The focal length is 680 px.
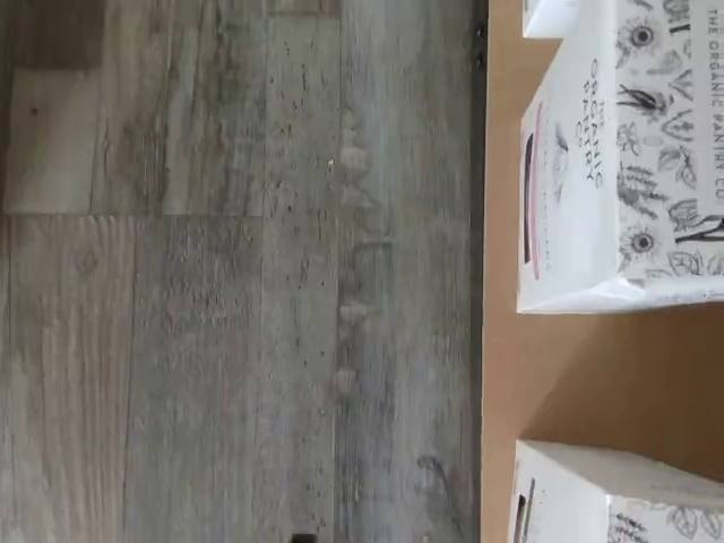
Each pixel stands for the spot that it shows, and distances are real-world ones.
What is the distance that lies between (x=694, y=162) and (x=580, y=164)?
4.9 cm

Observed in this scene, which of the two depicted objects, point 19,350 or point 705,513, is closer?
point 705,513

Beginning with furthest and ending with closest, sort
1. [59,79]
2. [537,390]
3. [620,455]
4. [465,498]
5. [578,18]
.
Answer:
[59,79]
[465,498]
[537,390]
[620,455]
[578,18]

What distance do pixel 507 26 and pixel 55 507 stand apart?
0.431 m

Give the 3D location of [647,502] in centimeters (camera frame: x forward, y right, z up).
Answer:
(21.5, 8.6, -6.8)

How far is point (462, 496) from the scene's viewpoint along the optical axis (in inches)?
18.28

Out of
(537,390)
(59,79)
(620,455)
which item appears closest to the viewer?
(620,455)

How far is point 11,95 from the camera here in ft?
1.622

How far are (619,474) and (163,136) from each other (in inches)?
14.80

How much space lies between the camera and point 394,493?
1.524ft

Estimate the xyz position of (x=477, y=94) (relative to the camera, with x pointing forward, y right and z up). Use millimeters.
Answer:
(492, 76, 136)

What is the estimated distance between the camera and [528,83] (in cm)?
41.8

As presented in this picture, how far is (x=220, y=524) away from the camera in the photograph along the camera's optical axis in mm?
462

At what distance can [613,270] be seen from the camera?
0.230 meters

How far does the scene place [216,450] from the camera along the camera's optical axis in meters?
0.467

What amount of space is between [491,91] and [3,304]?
14.18 inches

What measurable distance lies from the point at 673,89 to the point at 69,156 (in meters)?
0.410

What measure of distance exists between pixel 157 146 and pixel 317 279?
149mm

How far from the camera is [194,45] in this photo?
19.58 inches

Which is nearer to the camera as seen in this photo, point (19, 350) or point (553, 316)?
point (553, 316)

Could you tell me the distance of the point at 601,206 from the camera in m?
0.244

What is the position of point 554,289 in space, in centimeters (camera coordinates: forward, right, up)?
(31.3, 8.4, -0.2)
